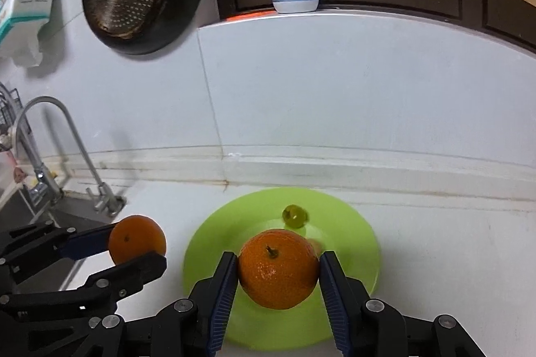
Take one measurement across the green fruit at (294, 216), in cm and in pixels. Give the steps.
Physical size ~ 3.1 cm
Opposite edges: (285, 207), (303, 225)
Size in pixels = sqrt((303 - 285)**2 + (225 - 207)**2) = 25 px
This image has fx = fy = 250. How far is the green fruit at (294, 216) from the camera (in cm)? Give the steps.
Depth = focal length * physical size / size in pixels = 250 * 3.1 / 25 = 31.0 cm
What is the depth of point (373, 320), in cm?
6.8
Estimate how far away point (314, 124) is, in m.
0.33
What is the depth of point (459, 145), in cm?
29.2
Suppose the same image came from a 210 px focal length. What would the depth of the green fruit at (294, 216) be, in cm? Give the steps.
Depth = focal length * physical size / size in pixels = 210 * 3.1 / 25 = 26.0 cm
